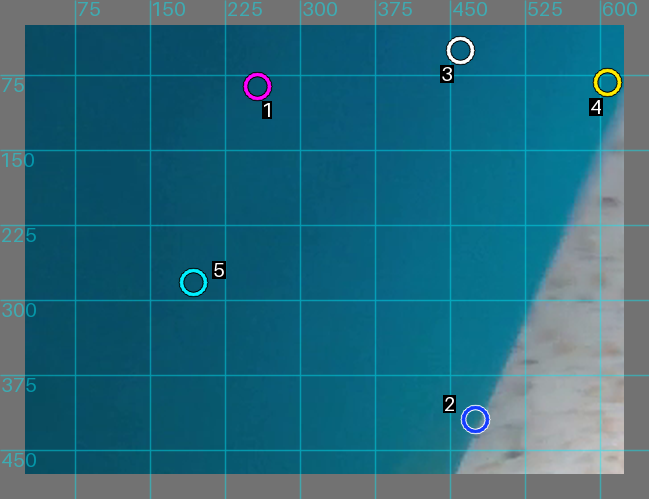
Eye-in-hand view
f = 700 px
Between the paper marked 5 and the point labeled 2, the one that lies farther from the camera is the point labeled 2.
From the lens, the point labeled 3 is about 91mm away.
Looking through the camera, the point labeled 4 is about 102mm away.
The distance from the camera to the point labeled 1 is 81mm.
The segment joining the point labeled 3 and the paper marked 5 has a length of 44mm.
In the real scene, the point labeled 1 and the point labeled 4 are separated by 52mm, point to point.
